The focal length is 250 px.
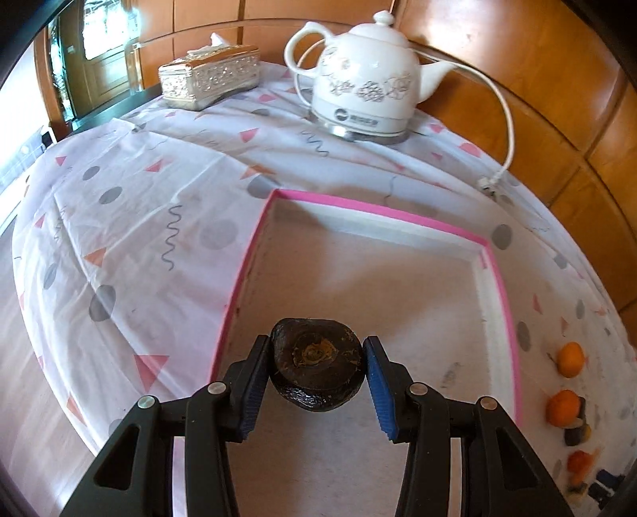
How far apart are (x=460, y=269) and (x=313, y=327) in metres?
0.15

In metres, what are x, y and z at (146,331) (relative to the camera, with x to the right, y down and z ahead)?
(-0.111, 0.036, 0.129)

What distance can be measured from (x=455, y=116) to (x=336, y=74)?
0.22 metres

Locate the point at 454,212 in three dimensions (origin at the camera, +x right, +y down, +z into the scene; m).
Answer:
(0.144, -0.068, 0.222)

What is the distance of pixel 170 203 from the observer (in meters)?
0.19

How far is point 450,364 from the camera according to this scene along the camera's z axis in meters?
0.14

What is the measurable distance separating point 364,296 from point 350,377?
74 millimetres

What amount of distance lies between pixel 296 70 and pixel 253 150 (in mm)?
164

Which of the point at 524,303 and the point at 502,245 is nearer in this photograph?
the point at 524,303

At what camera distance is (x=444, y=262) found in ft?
0.62

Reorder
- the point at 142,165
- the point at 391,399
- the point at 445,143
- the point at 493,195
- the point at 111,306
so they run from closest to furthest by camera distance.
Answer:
the point at 391,399
the point at 111,306
the point at 142,165
the point at 493,195
the point at 445,143

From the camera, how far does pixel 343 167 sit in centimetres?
22.7

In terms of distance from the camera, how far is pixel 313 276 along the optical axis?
6.50 inches

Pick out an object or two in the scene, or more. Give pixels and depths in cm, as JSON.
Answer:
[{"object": "pink-rimmed tray", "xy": [396, 215], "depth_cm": 17.7}]

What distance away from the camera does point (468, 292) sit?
0.18m

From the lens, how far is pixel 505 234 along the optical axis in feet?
0.71

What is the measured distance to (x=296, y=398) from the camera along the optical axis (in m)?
0.10

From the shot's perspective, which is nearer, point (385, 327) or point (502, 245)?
point (385, 327)
